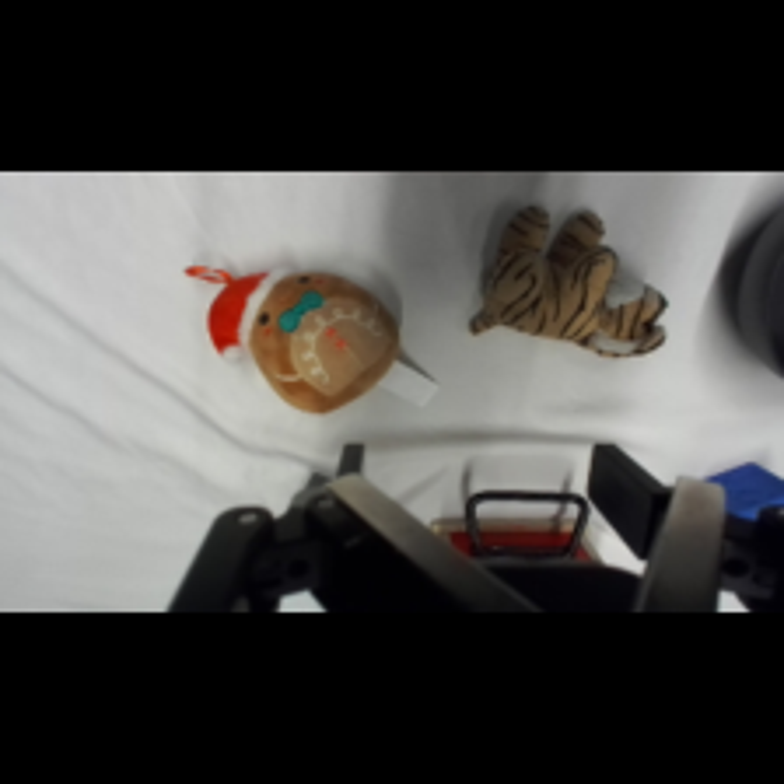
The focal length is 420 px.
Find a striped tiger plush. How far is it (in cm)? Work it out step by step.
Location: (579, 295)
Edges: (567, 338), (588, 214)
Span in the image = √((588 − 567)² + (338 − 214)²) = 126 px
Real span ≈ 9.5 cm
Distance = focal length × real span / span in the image = 420 × 9.5 / 126 = 31.7 cm
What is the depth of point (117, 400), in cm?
37.5
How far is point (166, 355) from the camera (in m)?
0.36
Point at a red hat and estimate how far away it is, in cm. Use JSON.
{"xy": [229, 323], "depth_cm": 31.0}
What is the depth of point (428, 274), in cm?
34.5
